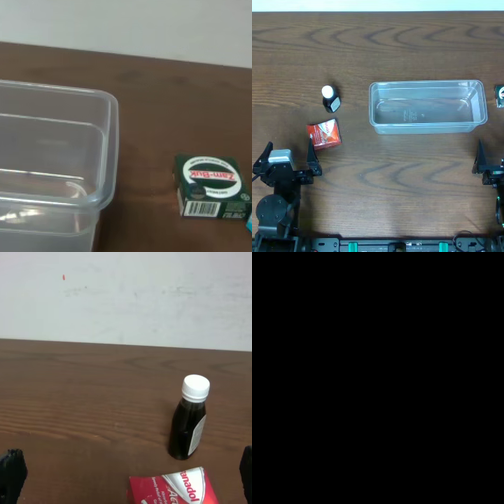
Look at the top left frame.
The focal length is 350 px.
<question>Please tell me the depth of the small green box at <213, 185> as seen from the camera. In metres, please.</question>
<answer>I'd say 0.328 metres.</answer>
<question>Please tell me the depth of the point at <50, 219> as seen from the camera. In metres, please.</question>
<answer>I'd say 0.216 metres.</answer>
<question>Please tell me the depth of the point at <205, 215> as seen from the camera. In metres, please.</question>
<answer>I'd say 0.326 metres.</answer>
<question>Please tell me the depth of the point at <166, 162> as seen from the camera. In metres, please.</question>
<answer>I'd say 0.384 metres.</answer>
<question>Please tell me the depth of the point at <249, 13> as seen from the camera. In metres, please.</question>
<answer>I'd say 0.549 metres.</answer>
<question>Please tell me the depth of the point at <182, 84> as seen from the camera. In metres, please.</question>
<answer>I'd say 0.538 metres.</answer>
